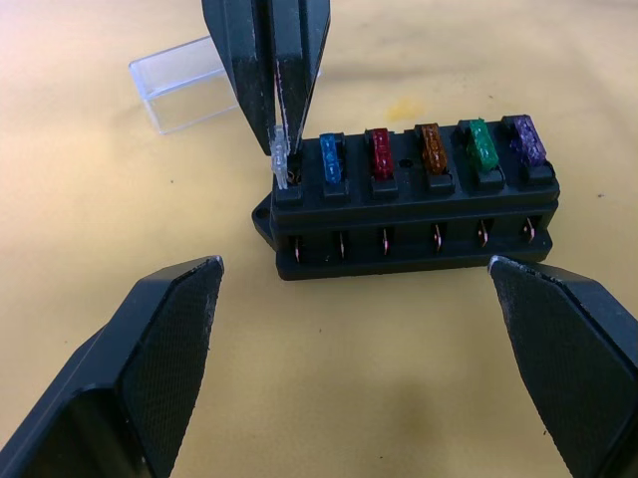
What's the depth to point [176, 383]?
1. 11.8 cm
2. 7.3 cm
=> 2
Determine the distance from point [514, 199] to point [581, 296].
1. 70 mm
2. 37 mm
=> 1
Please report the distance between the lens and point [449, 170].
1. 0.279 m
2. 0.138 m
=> 2
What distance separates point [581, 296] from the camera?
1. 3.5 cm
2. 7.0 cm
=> 2
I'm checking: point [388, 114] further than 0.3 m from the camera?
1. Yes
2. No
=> 2
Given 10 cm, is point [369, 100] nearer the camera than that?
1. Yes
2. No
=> 2
